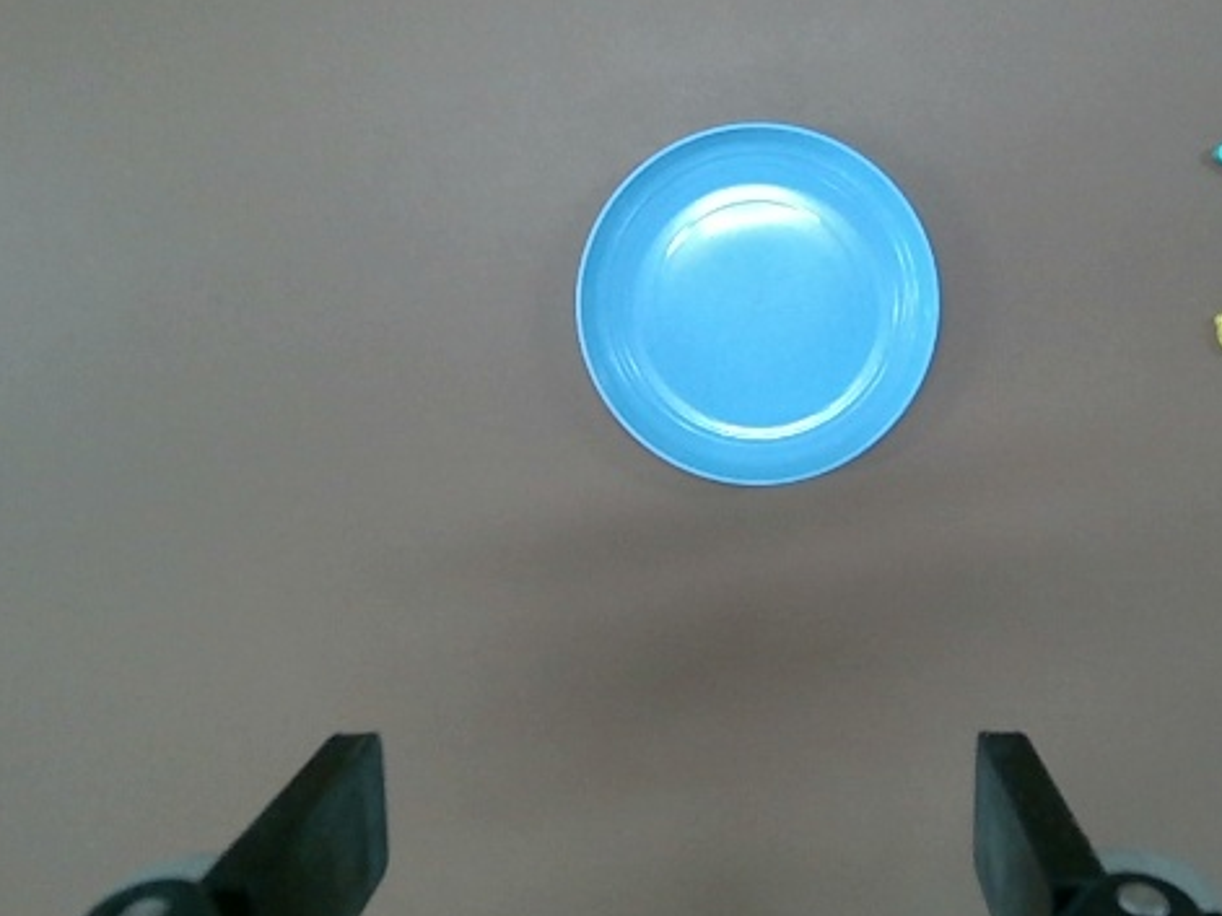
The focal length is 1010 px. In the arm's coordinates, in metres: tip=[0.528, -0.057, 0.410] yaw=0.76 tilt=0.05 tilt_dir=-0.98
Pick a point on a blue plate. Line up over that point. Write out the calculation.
Blue plate: at (756, 291)
Spot straight below the gripper: (733, 384)
Gap right in the picture ≈ 0.014 m
Gap up in the picture ≈ 0.052 m
Picture right, in the arm's axes = (cos(yaw), sin(yaw)) = (cos(0.76), sin(0.76)) = (0.725, 0.689)
Picture up, in the arm's axes = (-sin(yaw), cos(yaw)) = (-0.689, 0.725)
Move = gap right × picture right + gap up × picture up = 0.014 × (0.725, 0.689) + 0.052 × (-0.689, 0.725) = (-0.026, 0.047) m
Target = tip + move = (0.528, -0.057) + (-0.026, 0.047) = (0.502, -0.010) m
Length of the move = √((-0.026)² + 0.047²) = 0.054 m
Lined up already (within 0.02 m)? 0.054 ≥ 0.02, so no
